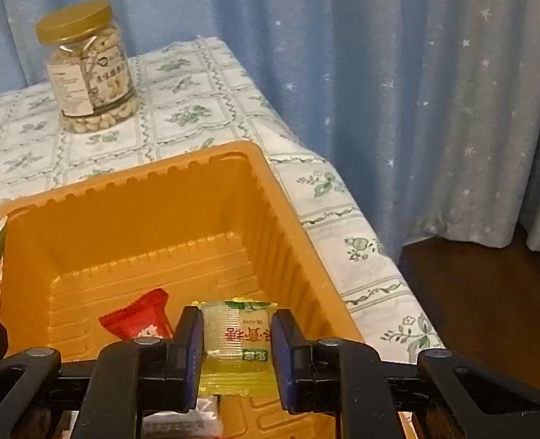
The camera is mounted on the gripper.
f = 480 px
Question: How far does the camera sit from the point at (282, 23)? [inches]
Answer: 34.4

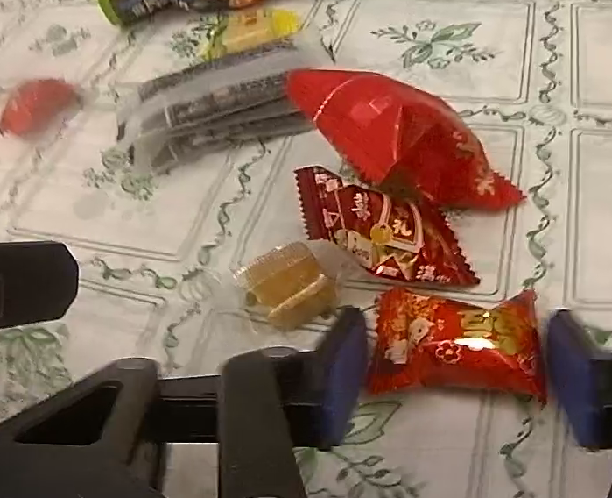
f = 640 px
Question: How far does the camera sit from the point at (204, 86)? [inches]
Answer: 9.2

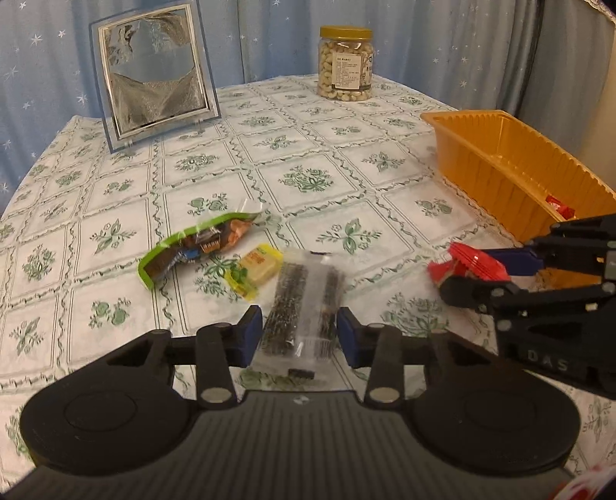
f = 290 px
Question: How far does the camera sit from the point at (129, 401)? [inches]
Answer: 2.0

